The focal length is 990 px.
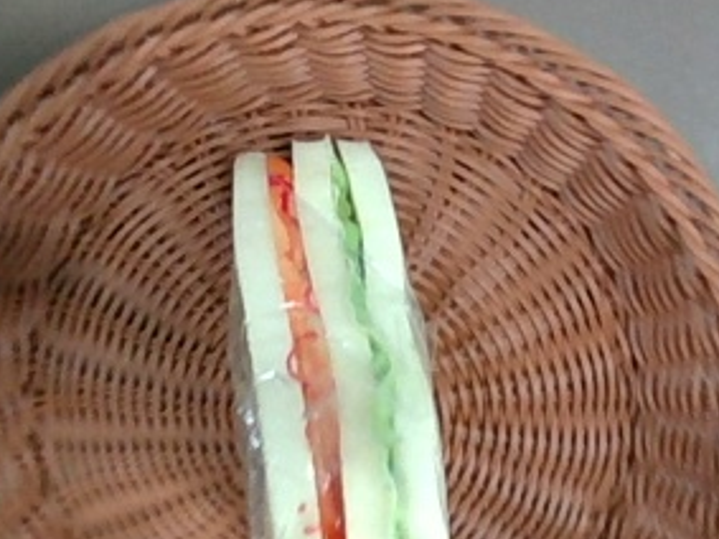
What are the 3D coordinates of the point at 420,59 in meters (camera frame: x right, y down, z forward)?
(0.019, -0.065, 0.307)

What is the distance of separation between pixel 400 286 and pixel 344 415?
1.87 inches

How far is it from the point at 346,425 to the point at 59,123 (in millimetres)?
132

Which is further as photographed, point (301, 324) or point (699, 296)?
point (699, 296)

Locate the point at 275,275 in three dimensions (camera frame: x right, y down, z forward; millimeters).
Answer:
(-24, 2, 291)

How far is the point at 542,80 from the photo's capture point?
11.47 inches

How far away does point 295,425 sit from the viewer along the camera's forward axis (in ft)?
0.85

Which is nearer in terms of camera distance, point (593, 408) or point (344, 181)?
point (344, 181)

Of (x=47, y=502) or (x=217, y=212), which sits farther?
(x=47, y=502)

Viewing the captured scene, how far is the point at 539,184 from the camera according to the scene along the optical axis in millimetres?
340

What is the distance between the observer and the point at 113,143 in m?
0.33

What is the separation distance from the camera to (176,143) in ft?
1.13

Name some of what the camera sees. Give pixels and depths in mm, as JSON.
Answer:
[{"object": "basket", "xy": [54, 413], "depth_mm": 358}, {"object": "sandwich", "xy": [334, 413], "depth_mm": 262}]

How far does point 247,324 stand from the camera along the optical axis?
0.28 metres

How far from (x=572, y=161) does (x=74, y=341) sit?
0.18 meters

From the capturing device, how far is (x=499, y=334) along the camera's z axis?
344mm

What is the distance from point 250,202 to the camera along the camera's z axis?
1.012ft

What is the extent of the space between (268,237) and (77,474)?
0.421 feet
